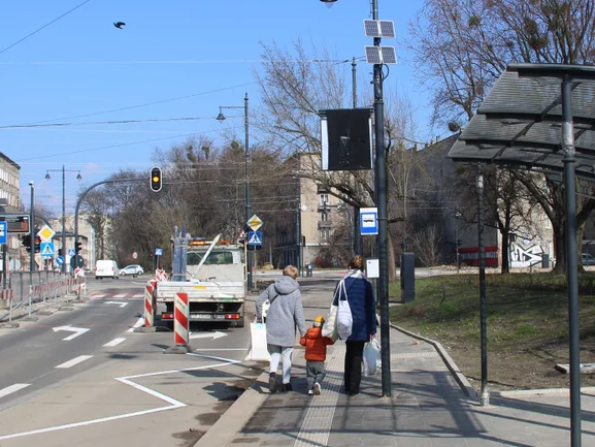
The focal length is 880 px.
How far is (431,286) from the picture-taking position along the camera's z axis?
35.2 metres

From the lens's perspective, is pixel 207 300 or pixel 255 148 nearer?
pixel 207 300

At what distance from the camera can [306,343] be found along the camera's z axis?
1150 cm

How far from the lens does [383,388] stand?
35.8 ft

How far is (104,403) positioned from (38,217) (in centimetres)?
3941

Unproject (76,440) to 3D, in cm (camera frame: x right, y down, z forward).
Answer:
(-235, 231, 954)

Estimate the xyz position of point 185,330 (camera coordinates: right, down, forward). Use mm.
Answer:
(-2266, 2180, 18019)

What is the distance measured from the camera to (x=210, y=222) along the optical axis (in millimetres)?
78930

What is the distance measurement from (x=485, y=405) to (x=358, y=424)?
1.59m

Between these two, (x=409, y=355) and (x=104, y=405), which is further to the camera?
(x=409, y=355)

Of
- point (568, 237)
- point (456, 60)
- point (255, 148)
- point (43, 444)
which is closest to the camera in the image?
point (568, 237)

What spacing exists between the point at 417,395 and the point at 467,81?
67.5 feet

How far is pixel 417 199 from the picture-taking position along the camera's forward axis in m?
66.3

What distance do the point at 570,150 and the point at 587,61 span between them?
76.5 feet

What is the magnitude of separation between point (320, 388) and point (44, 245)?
93.1 ft

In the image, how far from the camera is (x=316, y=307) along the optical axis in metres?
33.1

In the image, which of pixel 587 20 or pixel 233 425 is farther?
pixel 587 20

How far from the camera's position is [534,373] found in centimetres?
1291

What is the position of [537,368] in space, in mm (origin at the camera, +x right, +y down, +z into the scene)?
(3747, 2252, 13428)

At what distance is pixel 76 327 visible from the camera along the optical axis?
25.5 m

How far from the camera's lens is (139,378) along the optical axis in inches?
573

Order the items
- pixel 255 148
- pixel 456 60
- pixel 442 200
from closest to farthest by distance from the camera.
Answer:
pixel 456 60 → pixel 255 148 → pixel 442 200

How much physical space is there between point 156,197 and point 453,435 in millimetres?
71287
